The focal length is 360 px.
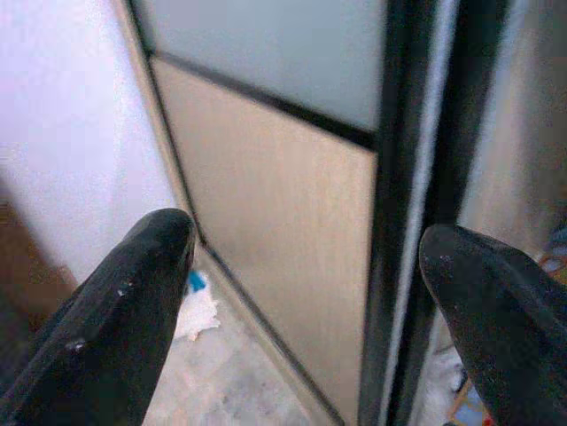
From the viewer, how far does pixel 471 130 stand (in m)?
0.26

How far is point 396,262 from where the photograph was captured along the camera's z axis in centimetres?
34.9

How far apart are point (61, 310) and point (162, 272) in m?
0.02

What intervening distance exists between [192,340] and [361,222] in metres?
0.80

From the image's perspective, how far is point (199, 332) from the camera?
102.6 cm

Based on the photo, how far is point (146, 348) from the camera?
0.07 metres

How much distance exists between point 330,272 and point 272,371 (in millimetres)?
538

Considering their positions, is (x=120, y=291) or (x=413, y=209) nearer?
(x=120, y=291)

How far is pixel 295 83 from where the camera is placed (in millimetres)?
385

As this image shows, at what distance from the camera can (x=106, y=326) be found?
59mm

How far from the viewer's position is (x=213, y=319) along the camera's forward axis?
1.05 m

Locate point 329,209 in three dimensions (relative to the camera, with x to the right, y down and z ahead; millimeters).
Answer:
(48, -5, 415)

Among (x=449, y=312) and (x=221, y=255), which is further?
(x=221, y=255)

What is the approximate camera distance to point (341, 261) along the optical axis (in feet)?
1.44

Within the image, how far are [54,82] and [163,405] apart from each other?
2.718 feet

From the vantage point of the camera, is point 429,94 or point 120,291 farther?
point 429,94

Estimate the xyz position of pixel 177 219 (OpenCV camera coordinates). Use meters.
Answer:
(-0.028, 0.001, 0.092)

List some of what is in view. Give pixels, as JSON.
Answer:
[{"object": "white crumpled scrap", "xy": [198, 313]}]
